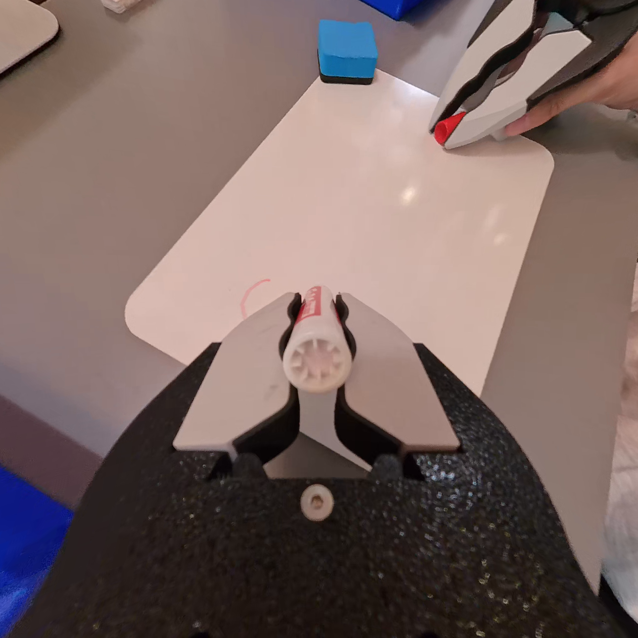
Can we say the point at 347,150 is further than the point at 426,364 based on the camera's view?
Yes

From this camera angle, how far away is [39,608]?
41 mm

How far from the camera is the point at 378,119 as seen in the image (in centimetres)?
24.4

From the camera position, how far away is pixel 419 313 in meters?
0.191

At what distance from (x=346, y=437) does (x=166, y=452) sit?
0.146 ft

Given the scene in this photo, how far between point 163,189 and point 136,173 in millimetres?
26

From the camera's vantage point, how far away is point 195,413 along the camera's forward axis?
0.070 meters

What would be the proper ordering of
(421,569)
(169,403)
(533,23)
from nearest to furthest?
(421,569), (169,403), (533,23)

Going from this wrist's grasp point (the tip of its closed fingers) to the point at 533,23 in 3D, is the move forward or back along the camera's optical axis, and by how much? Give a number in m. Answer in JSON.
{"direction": "forward", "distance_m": 0.049}

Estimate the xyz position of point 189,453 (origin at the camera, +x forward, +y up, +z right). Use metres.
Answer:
(0.061, -0.031, -0.030)

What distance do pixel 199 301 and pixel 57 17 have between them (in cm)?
32.1

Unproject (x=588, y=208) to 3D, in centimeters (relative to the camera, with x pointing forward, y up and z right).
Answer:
(23.5, 9.7, 23.7)

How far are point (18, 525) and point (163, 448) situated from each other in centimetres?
11.9

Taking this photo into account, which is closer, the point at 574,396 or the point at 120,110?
the point at 574,396

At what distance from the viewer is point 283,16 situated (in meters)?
0.278

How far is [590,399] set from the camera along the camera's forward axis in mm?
183

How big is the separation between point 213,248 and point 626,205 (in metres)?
0.358

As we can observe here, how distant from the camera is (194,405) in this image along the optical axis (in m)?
0.072

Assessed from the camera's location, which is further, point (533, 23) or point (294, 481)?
point (533, 23)

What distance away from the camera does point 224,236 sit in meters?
0.196

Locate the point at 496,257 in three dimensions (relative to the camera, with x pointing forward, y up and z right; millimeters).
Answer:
(211, 49, 140)

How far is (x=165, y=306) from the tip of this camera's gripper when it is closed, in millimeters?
106

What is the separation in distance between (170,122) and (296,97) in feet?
0.368

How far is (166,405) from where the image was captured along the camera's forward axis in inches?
2.81

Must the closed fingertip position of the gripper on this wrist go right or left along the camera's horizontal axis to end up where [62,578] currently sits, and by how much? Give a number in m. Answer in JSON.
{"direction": "left", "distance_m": 0.041}

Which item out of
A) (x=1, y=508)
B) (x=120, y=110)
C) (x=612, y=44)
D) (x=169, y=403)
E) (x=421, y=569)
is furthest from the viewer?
(x=120, y=110)

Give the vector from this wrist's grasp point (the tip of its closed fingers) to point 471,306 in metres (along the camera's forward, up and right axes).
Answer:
(0.053, -0.002, 0.112)
